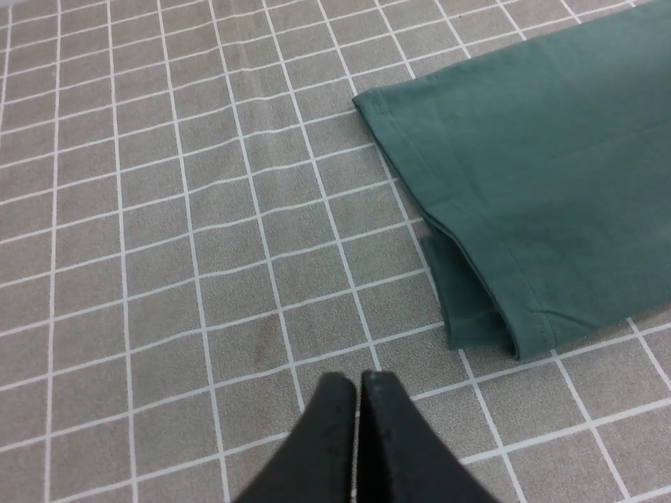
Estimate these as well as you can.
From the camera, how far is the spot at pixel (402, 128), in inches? Roughly 18 inches.
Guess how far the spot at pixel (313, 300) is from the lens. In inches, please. It's roughly 15 inches from the lens.
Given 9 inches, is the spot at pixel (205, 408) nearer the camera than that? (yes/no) No.
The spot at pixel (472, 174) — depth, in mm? That's 423 millimeters.
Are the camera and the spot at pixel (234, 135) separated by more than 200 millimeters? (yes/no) Yes.
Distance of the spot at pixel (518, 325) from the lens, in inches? It's about 13 inches away.
